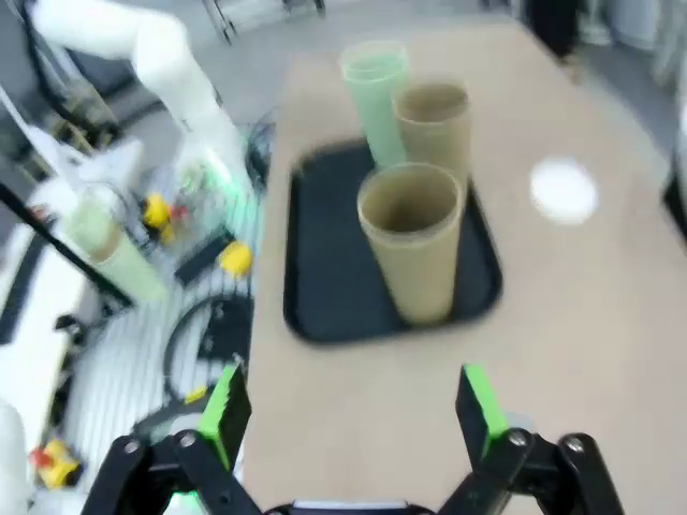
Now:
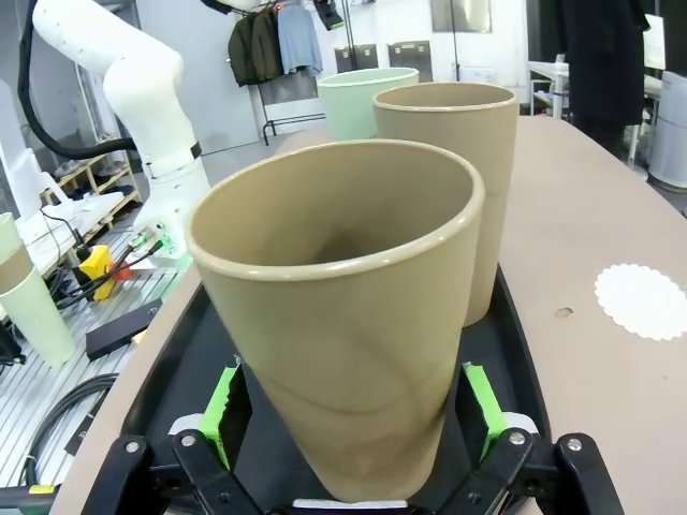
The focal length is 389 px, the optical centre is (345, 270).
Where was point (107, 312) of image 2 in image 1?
[179, 246]
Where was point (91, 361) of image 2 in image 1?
[184, 288]
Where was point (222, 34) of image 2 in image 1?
out of view
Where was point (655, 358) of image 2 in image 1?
[568, 225]
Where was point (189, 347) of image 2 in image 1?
[297, 255]
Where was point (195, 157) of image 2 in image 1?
[220, 105]
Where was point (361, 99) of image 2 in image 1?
[377, 89]
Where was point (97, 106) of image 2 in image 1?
[55, 57]
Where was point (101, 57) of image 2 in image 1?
[119, 49]
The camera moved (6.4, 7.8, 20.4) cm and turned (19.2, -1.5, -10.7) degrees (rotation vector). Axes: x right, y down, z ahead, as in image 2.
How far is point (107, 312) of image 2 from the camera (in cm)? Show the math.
Same point in image 1: (179, 246)
Lens distortion: too large to triangulate
Depth ≈ 59.9 cm
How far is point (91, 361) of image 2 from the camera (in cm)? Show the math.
Same point in image 1: (184, 288)
Lens distortion: too large to triangulate
Depth ≈ 50.4 cm
